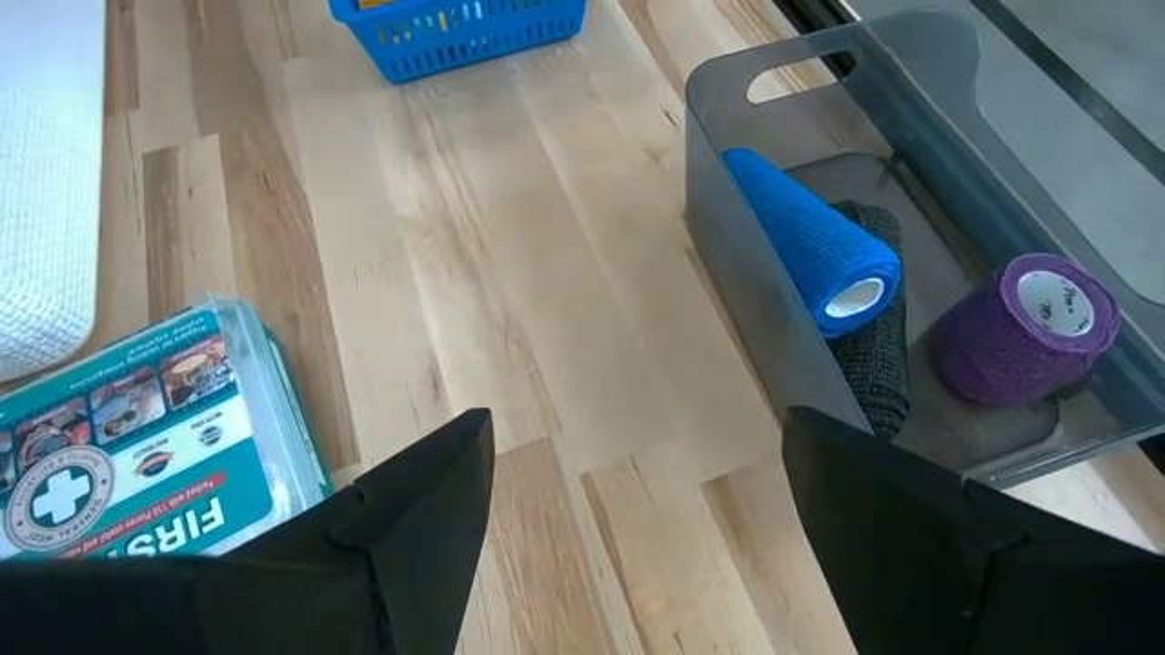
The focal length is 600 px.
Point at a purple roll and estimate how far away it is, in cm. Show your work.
Location: (1025, 328)
Edge pixels: (984, 286), (1065, 387)
Size in pixels = √((1065 − 984)² + (387 − 286)²) = 129 px
Physical size ≈ 5.2 cm
Distance from the camera = focal length × physical size ÷ size in pixels = 600 × 5.2 ÷ 129 = 24.2 cm
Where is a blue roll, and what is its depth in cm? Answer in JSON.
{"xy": [809, 237], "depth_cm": 22.6}
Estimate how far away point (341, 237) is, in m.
0.319
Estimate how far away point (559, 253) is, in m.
0.310
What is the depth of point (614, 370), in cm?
28.0
